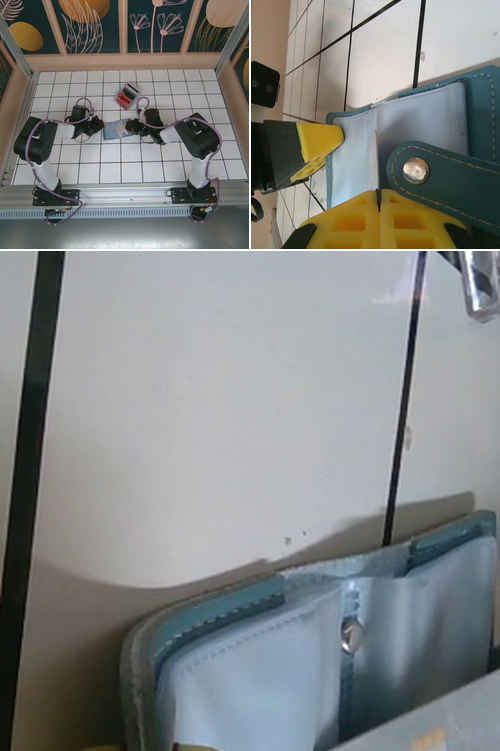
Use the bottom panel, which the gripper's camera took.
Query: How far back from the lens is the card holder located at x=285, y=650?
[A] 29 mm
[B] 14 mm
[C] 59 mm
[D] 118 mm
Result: D
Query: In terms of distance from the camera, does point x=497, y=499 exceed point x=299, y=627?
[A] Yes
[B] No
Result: A
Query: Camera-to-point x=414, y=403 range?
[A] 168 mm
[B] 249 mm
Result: A
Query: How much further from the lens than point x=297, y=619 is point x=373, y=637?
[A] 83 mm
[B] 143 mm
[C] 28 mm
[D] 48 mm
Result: C
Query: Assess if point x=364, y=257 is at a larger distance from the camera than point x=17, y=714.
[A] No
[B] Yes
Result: B
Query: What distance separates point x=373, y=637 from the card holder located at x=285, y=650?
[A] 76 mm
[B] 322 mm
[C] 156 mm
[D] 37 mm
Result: D
